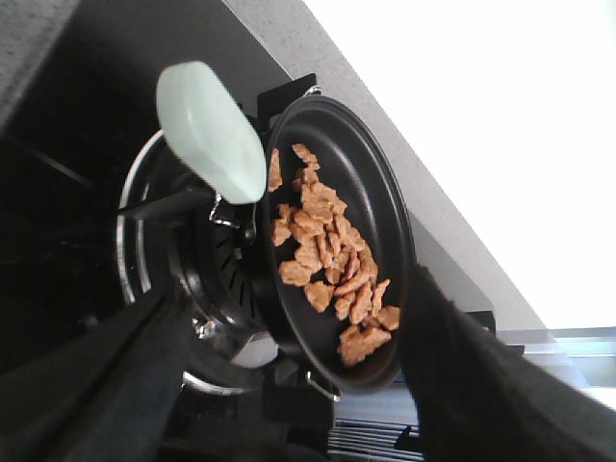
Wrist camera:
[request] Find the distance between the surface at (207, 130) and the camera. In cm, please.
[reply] 14
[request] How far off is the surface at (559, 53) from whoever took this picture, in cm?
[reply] 46
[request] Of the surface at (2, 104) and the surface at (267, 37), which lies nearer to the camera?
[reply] surface at (2, 104)
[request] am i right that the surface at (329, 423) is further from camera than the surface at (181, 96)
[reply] yep
